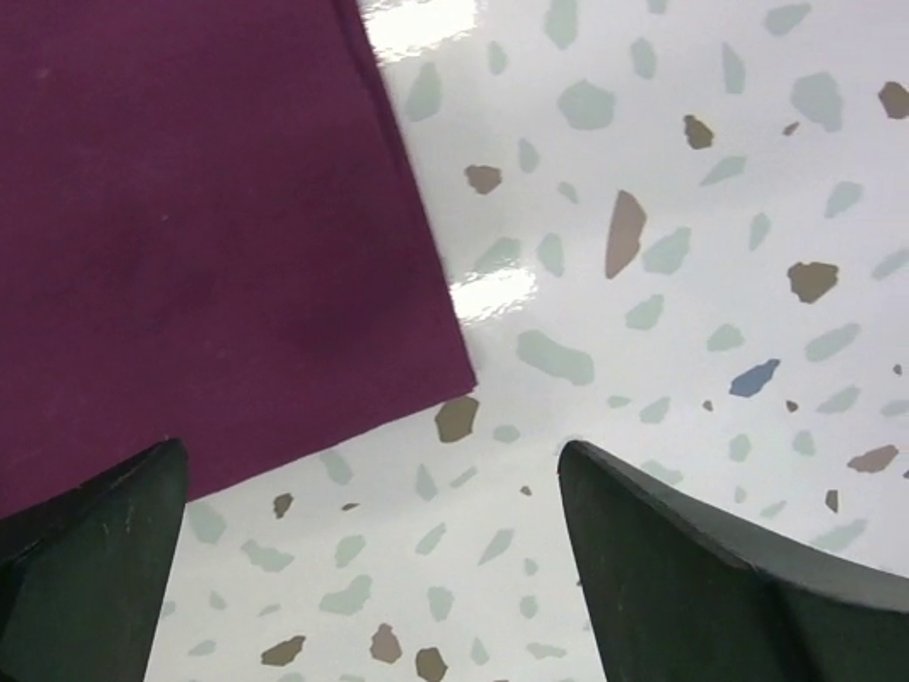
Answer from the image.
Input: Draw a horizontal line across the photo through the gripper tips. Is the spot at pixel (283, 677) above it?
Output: No.
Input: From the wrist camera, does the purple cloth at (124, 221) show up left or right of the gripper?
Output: Left.
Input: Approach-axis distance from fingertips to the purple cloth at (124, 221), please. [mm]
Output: ~71 millimeters.
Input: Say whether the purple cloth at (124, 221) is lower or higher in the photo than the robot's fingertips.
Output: Higher.
